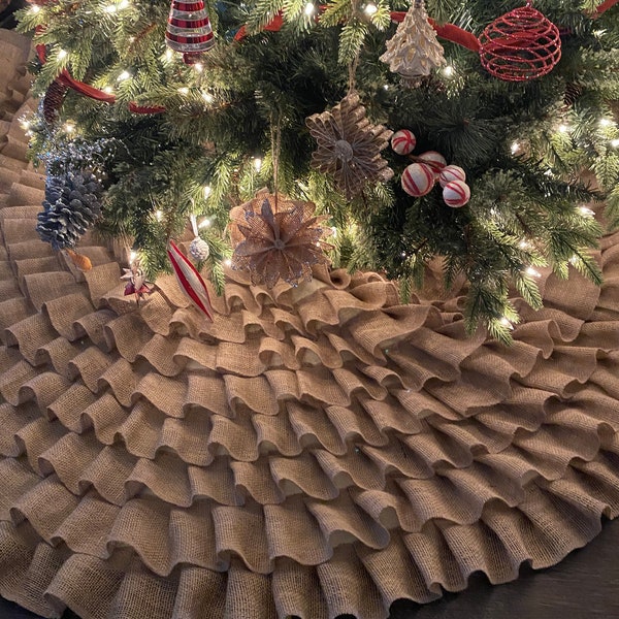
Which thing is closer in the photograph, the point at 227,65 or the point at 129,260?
the point at 227,65

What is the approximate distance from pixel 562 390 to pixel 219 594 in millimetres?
505

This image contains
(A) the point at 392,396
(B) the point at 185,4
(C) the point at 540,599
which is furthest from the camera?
(A) the point at 392,396

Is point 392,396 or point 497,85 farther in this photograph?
point 392,396

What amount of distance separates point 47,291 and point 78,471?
30 cm

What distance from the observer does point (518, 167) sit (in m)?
0.80

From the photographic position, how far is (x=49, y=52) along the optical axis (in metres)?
0.82

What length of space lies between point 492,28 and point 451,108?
0.09 m

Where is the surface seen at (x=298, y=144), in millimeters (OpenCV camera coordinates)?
(-14, -213, 851)

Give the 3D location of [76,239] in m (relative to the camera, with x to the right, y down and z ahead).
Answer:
(-0.30, -0.09, 0.86)

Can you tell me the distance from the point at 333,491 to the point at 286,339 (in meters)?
0.23

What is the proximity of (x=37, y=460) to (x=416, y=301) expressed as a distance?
1.84 feet

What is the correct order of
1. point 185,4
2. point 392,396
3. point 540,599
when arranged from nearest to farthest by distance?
1. point 185,4
2. point 540,599
3. point 392,396

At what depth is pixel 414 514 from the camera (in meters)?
0.80

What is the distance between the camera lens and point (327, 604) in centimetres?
73

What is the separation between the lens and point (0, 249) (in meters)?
1.08

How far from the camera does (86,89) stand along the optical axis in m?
0.82

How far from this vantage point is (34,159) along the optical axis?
975 mm

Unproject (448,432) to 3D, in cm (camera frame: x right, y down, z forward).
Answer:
(18, 16, 84)

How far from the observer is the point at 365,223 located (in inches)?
34.0

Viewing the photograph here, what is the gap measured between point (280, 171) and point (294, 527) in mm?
438

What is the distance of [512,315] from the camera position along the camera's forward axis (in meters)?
0.84
